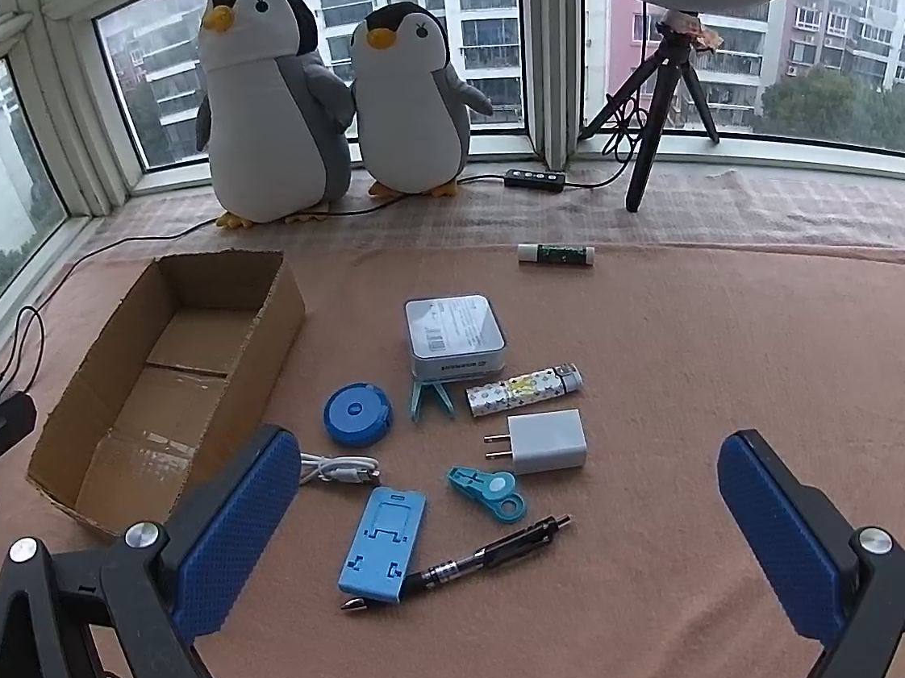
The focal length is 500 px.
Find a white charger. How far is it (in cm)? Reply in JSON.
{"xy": [547, 438], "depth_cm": 30.3}
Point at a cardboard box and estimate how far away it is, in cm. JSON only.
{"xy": [175, 380], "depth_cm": 36.7}
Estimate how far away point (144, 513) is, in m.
0.269
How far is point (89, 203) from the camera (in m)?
0.596
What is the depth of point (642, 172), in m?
0.508
